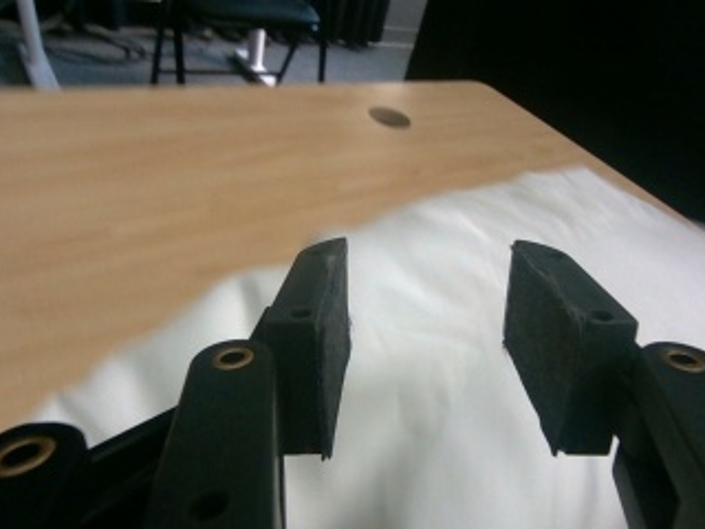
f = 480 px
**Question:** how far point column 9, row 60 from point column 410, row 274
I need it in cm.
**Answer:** 192.0 centimetres

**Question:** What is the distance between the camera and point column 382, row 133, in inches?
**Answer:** 20.0 inches

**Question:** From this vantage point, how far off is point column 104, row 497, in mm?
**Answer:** 62 millimetres

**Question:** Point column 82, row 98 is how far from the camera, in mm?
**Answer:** 427 millimetres

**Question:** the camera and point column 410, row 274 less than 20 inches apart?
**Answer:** yes

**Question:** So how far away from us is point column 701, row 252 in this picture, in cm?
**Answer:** 44.6 centimetres

